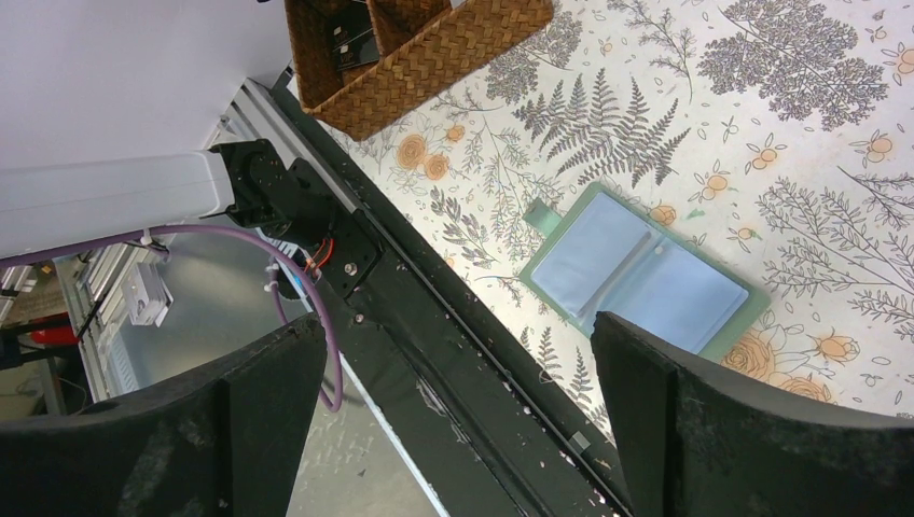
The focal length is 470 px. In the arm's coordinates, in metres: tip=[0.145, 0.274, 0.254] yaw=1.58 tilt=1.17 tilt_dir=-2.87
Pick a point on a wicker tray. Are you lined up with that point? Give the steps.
Wicker tray: pixel (465, 35)
Going straight down, the gripper lands at: (631, 346)
Gap right in the image ≈ -0.110 m
Gap up in the image ≈ 0.282 m
Image right, in the arm's axes = (cos(yaw), sin(yaw)) = (cos(1.58), sin(1.58)) = (-0.009, 1.000)
Image up, in the arm's axes = (-sin(yaw), cos(yaw)) = (-1.000, -0.009)
Move = gap right × image right + gap up × image up = -0.110 × (-0.009, 1.000) + 0.282 × (-1.000, -0.009) = (-0.281, -0.113) m
Target = tip + move = (0.145, 0.274) + (-0.281, -0.113) = (-0.136, 0.161) m
Distance to move = √((-0.281)² + (-0.113)²) = 0.303 m
Lined up (within 0.02 m)? 0.303 ≥ 0.02, so no
